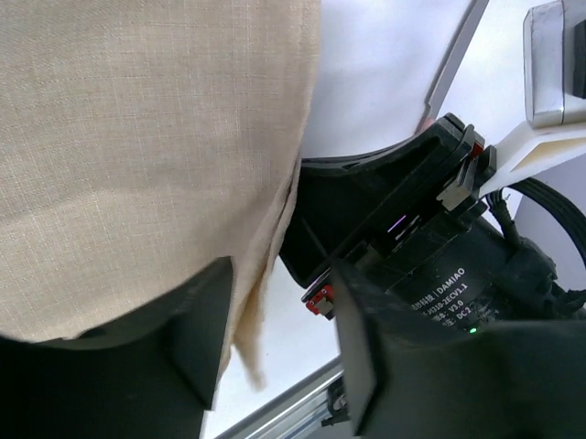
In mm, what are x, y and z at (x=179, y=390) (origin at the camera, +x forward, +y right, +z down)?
(95, -31, 44)

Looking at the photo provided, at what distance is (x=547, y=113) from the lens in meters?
0.121

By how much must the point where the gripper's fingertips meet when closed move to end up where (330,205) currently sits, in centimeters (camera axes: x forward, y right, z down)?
(1.9, 2.2, -2.5)

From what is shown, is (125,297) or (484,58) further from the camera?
(484,58)

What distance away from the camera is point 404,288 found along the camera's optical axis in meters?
0.149

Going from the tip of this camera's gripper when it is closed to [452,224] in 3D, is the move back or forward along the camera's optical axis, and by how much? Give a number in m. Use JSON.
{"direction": "back", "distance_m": 0.023}

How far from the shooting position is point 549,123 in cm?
12.2

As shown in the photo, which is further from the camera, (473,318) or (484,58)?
(484,58)

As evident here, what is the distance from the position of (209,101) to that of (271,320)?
0.190 m

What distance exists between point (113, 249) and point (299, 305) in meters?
0.171

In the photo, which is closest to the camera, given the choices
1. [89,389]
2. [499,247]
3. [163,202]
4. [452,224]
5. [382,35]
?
[89,389]

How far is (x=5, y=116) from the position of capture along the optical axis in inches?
5.35

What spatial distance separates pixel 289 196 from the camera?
0.575ft

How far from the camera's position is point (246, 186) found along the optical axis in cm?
20.3

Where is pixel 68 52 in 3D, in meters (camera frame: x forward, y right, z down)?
(0.137, -0.088, -0.067)

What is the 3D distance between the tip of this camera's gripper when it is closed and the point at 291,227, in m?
0.036

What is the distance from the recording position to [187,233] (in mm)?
208

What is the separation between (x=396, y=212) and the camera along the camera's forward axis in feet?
0.472

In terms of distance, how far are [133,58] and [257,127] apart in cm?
6.5

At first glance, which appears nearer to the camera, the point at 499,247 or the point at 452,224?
the point at 452,224

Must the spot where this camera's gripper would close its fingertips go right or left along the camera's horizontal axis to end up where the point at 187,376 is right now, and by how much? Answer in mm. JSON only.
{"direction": "left", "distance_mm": 25}

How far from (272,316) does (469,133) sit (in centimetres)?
21.1

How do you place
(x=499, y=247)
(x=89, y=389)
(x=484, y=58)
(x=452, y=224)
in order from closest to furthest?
(x=89, y=389), (x=452, y=224), (x=499, y=247), (x=484, y=58)

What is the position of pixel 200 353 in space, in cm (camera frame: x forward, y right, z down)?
(11.4, -3.0, 4.1)

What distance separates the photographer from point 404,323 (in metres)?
0.078

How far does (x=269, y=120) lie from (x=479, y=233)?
0.113 meters

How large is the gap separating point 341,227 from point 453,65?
0.190 meters
